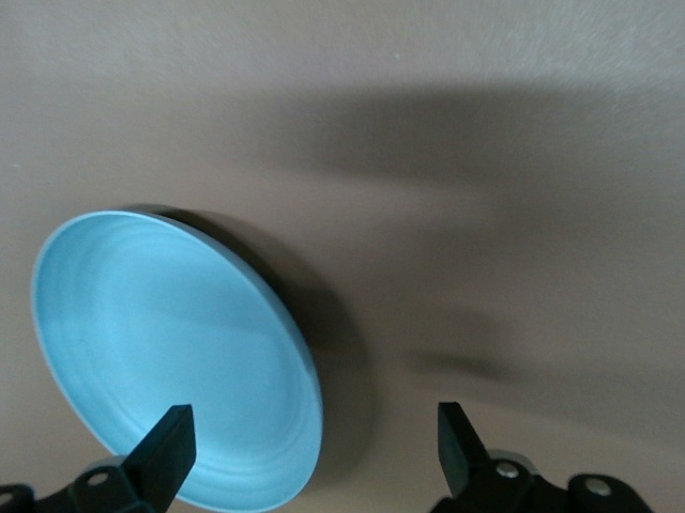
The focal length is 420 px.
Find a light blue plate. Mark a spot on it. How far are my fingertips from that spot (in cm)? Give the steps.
Where the fingertips would meet: pixel (317, 408), depth ~ 16.4 cm
Light blue plate: pixel (153, 320), depth ~ 25.4 cm
Ahead = object depth - fingertip depth = 25.4 - 16.4 = 9.0 cm
Right of the fingertips ~ -10.7 cm
Down from the fingertips ~ -2.2 cm
Total distance = sqrt(ahead**2 + right**2 + down**2) = sqrt(9.0**2 + (-10.7)**2 + (-2.2)**2) = 14.2 cm
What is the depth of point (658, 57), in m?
0.128
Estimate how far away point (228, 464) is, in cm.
27.2
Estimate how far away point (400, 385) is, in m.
0.209
